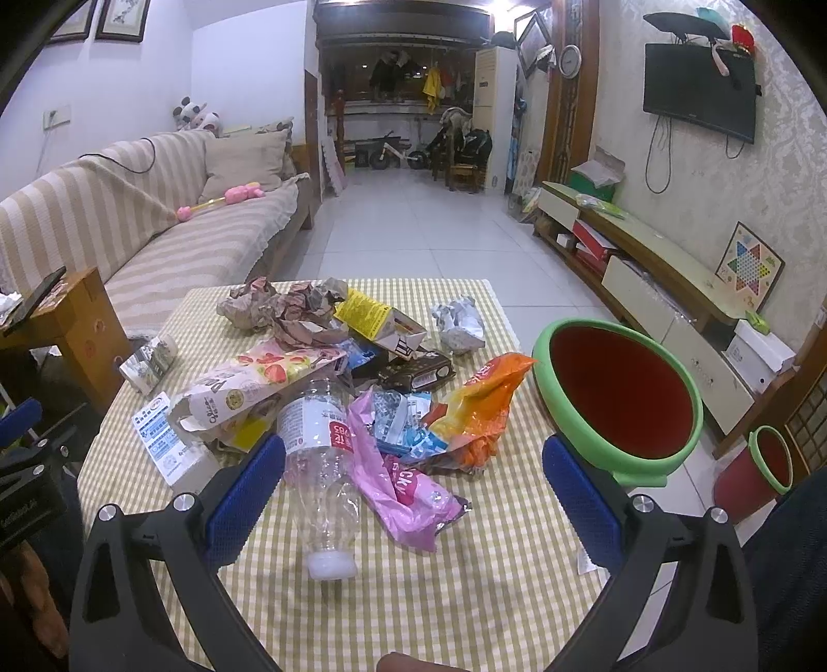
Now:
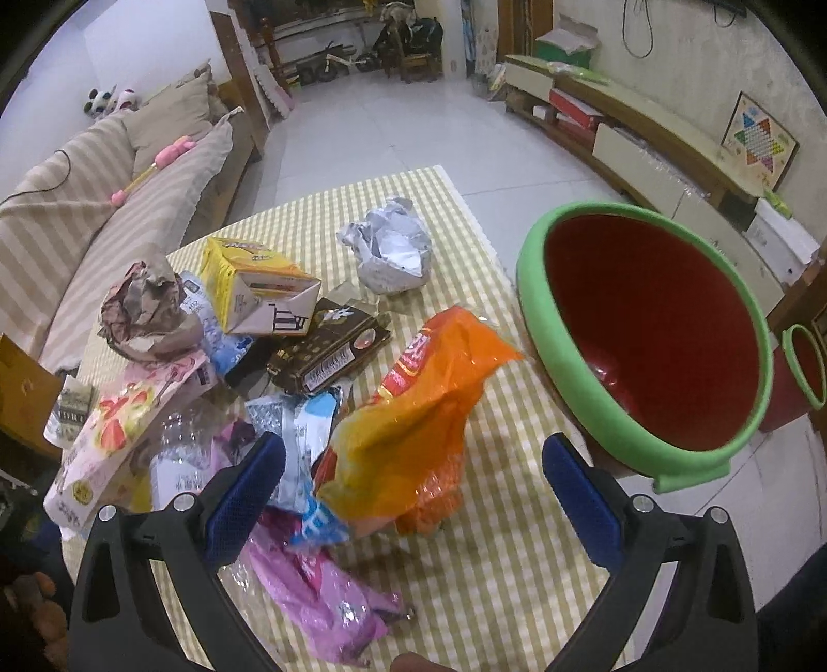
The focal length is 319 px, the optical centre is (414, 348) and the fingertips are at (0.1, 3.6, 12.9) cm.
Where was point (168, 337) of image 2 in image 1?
[329, 331]
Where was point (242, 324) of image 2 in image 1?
[381, 339]
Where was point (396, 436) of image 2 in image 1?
[482, 394]
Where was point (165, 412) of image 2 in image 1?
[314, 374]
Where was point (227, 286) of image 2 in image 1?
[382, 314]
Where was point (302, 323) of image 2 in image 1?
[409, 352]
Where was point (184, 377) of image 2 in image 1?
[332, 358]
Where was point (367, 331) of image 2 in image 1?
[445, 367]
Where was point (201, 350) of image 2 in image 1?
[342, 348]
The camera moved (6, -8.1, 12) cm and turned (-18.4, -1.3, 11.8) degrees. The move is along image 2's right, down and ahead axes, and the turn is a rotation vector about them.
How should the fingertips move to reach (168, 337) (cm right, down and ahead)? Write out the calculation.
Match in image 1: (329, 331)
Lens distortion: too large to triangulate
Depth ~ 14.4 cm
Right of the camera ~ -14.2 cm
Down from the camera ~ -0.6 cm
From the fingertips = (right, down, depth) - fingertips = (-14.2, -0.6, 14.4) - (0.1, 3.6, 12.9) = (-14.3, -4.2, 1.5) cm
Would the fingertips close on that exact spot? no
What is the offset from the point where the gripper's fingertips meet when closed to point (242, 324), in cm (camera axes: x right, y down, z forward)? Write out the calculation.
Match in image 1: (381, 339)
Lens distortion: too large to triangulate
Depth ~ 15.6 cm
Right of the camera ~ -9.4 cm
Down from the camera ~ -1.3 cm
From the fingertips = (right, down, depth) - fingertips = (-9.4, -1.3, 15.6) - (0.1, 3.6, 12.9) = (-9.5, -4.9, 2.7) cm
Would the fingertips close on that exact spot? no
